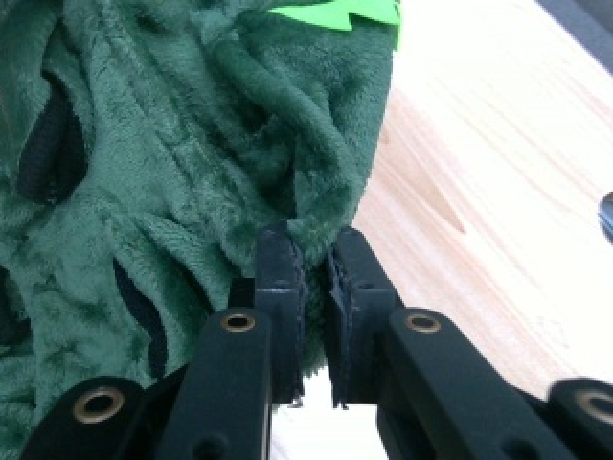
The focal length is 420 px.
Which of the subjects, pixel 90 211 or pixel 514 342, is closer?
pixel 90 211

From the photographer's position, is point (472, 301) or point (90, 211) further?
point (472, 301)

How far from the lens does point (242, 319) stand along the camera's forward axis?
0.238 feet

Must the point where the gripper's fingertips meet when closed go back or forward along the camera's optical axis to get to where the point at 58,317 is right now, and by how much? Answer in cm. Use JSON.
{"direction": "forward", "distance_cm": 2.3}

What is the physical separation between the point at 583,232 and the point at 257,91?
0.26 m

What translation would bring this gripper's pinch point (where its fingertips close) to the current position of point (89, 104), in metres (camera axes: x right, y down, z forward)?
(-0.063, -0.046, 0.005)

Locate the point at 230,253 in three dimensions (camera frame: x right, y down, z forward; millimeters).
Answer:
(-18, 6, 97)

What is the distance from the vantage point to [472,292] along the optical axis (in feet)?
0.81

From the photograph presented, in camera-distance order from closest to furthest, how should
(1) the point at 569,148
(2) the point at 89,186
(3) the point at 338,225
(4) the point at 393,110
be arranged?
1. (3) the point at 338,225
2. (2) the point at 89,186
3. (4) the point at 393,110
4. (1) the point at 569,148

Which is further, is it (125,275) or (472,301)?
(472,301)

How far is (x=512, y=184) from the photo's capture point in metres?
0.28

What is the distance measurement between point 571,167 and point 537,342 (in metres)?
0.12

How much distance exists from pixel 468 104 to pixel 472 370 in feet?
0.88

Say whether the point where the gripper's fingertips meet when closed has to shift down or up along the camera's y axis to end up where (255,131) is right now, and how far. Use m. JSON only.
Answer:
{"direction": "up", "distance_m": 0.036}

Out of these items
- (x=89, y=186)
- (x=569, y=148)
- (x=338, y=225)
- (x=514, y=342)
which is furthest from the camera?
(x=569, y=148)

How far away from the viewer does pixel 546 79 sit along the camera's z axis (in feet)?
1.04

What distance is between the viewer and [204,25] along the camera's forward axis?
119mm

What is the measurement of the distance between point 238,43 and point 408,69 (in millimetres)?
215

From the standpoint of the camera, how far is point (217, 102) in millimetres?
118

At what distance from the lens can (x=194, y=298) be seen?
100mm

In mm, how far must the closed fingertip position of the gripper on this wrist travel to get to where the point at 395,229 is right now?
146

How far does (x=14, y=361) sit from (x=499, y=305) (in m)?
0.24

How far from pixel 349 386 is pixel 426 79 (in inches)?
10.29

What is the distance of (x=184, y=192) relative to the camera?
103mm

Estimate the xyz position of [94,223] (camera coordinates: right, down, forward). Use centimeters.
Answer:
(-6.2, -0.2, 11.6)

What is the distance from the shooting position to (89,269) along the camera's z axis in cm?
12.3

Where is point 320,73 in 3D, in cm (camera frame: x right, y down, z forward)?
(0.3, -3.9, 10.5)
